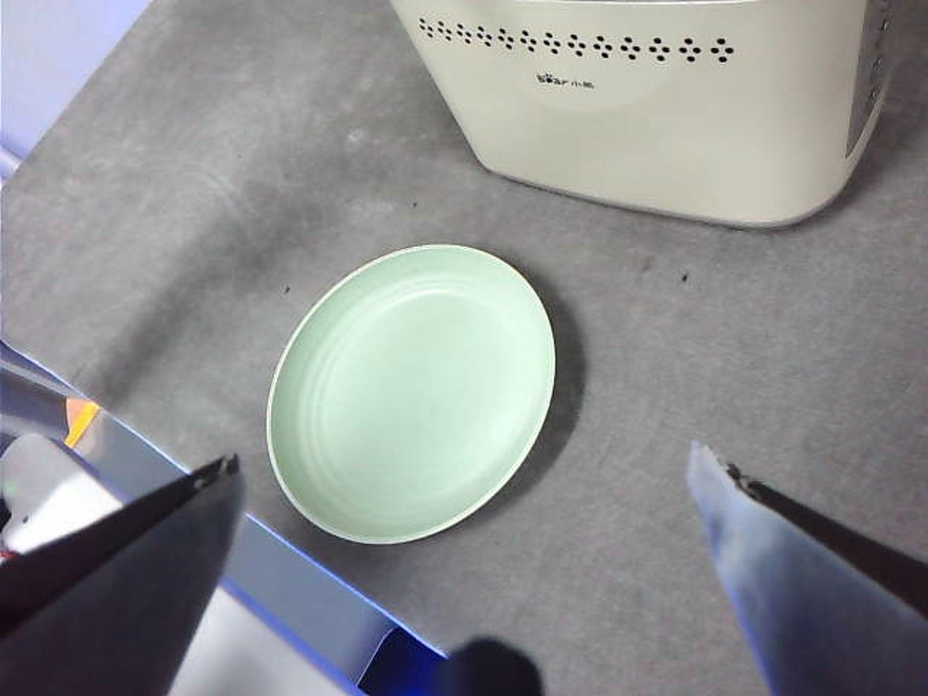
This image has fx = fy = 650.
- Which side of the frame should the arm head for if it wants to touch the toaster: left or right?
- Right
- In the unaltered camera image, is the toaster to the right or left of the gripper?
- Right
